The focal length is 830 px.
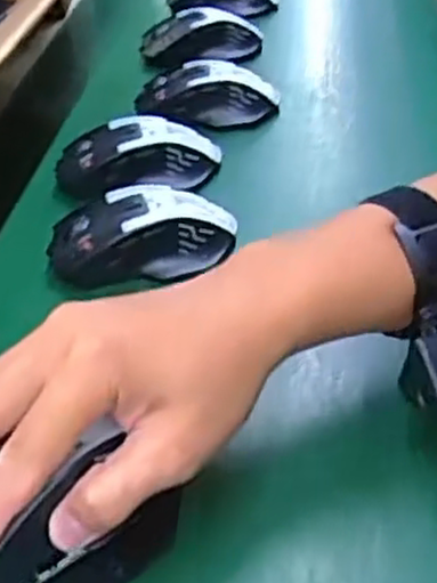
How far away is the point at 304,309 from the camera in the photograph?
1.170ft

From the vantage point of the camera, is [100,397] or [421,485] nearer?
[100,397]

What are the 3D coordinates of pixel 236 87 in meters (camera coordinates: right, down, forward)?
(0.015, -0.164, 0.658)

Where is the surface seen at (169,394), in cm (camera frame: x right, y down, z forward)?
(-1.9, 3.9, 32.2)

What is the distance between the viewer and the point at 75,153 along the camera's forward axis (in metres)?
0.59

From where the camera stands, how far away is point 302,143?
65.6 cm

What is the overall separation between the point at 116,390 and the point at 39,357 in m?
0.03

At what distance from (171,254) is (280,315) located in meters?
0.17

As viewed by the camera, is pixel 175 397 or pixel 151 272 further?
pixel 151 272

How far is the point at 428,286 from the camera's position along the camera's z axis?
37.0 centimetres

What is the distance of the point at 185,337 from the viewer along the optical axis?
0.33 metres

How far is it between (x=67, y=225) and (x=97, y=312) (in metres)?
0.21

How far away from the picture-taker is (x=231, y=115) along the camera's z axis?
2.141ft

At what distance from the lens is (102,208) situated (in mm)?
516

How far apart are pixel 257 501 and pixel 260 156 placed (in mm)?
306

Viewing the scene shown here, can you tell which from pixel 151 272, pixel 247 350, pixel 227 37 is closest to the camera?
pixel 247 350

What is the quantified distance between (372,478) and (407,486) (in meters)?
0.02

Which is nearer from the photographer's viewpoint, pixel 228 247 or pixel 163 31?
pixel 228 247

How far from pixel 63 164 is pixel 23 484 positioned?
334 mm

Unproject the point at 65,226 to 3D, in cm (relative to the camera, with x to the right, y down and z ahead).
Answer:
(-9.7, -4.1, 52.7)

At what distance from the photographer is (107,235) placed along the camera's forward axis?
19.62 inches

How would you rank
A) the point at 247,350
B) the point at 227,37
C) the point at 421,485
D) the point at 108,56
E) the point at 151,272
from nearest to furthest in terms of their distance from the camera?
the point at 247,350, the point at 421,485, the point at 151,272, the point at 227,37, the point at 108,56

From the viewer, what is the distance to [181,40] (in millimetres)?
744
